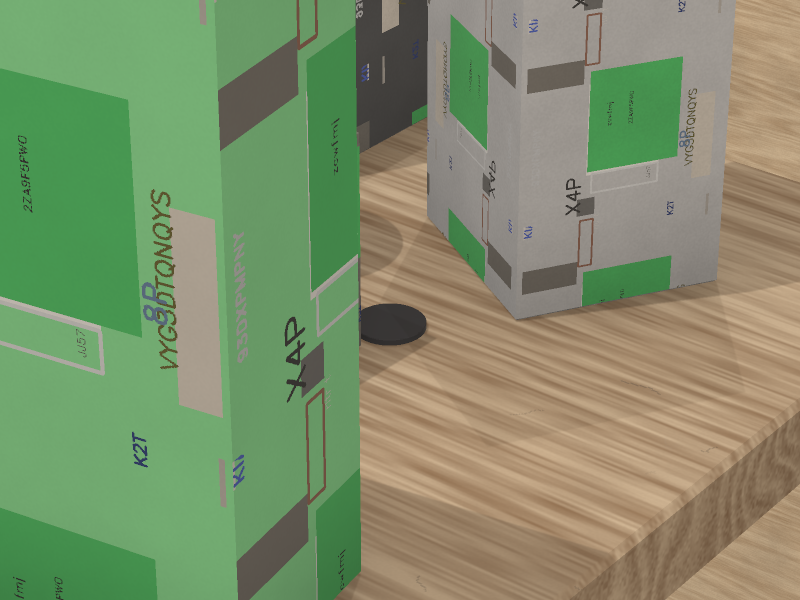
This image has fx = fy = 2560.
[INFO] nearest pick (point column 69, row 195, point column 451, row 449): point column 69, row 195
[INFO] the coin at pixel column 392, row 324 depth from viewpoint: 73.0 centimetres
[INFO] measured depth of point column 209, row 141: 51.8 centimetres
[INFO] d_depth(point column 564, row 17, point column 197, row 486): 13.0 centimetres
